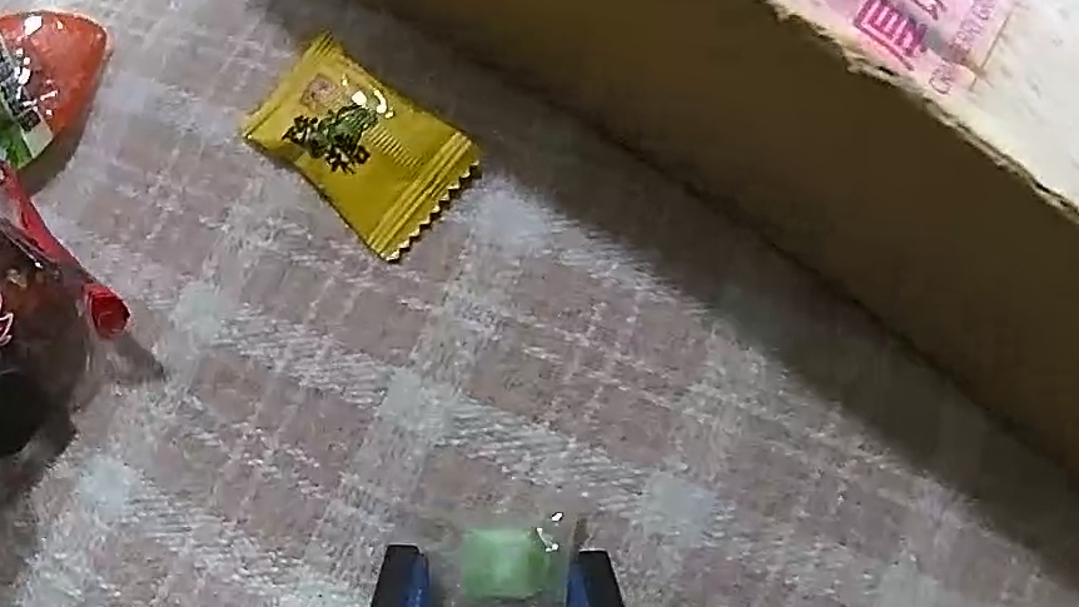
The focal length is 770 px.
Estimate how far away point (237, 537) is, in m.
0.132
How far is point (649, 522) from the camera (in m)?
0.129
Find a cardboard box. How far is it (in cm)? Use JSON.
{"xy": [1048, 317], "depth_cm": 9.1}
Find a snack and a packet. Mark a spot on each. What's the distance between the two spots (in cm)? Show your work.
Snack: pixel (13, 85), depth: about 14.6 cm
Packet: pixel (359, 142), depth: about 14.3 cm
Difference across the image: about 8.9 cm
Depth difference = 14.6 - 14.3 = 0.3 cm
Distance = sqrt(difference across the image^2 + depth difference^2) = sqrt(8.9^2 + 0.3^2) = 8.9 cm
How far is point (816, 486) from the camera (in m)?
0.128
